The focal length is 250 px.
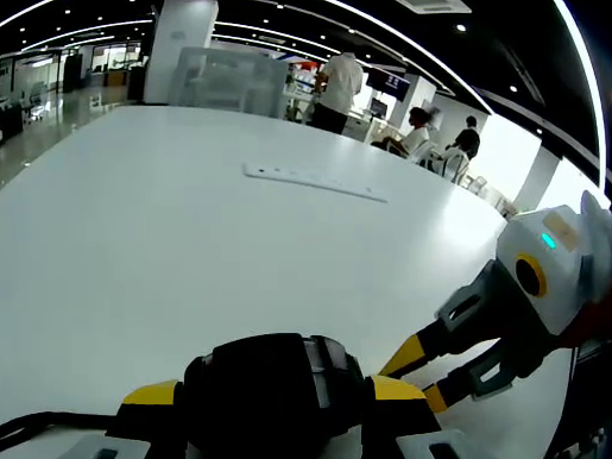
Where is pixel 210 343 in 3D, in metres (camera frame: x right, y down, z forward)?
(-0.065, 0.077, 0.152)

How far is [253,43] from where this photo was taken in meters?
4.717

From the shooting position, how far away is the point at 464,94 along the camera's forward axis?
4493 mm

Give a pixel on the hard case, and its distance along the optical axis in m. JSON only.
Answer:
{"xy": [259, 415], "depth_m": 0.064}

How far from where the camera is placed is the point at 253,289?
0.663ft

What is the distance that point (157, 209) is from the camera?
0.246 m

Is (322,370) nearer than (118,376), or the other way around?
(322,370)

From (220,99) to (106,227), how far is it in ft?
2.791

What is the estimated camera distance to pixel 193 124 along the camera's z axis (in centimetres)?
52.2

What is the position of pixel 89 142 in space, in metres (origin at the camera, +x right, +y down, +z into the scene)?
(-0.423, -0.194, 0.347)

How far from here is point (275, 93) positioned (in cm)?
90.2

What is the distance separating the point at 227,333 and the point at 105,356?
9.2 centimetres

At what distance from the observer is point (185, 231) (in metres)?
0.233

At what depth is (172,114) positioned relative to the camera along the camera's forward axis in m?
0.572

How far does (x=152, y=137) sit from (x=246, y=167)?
22.4 centimetres

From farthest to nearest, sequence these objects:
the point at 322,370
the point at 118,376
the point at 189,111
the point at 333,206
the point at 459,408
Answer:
the point at 189,111, the point at 333,206, the point at 459,408, the point at 118,376, the point at 322,370

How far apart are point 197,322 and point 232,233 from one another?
110 millimetres

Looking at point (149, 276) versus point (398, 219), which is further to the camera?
point (398, 219)
